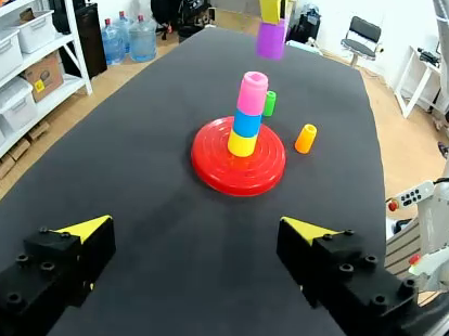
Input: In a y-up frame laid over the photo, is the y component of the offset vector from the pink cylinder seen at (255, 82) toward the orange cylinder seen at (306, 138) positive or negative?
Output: negative
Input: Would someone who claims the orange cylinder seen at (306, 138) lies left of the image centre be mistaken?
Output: yes
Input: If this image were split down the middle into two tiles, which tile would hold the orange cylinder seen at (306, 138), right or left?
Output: right
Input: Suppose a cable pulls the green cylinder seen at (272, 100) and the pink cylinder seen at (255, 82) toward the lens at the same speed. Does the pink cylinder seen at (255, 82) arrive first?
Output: yes
